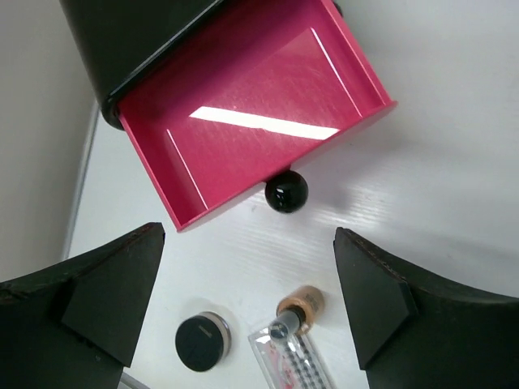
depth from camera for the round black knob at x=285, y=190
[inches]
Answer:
8.5
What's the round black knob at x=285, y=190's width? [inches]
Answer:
1.2
